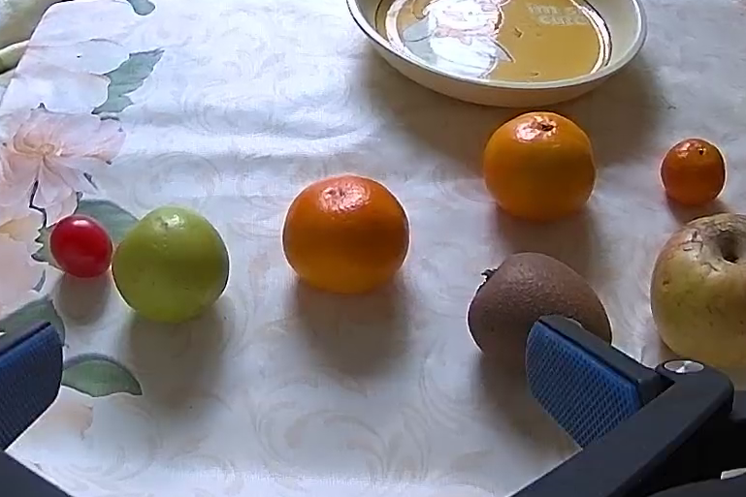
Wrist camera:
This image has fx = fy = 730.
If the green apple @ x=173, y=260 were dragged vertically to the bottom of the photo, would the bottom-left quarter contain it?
yes
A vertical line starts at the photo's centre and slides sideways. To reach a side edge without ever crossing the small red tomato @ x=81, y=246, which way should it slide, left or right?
right
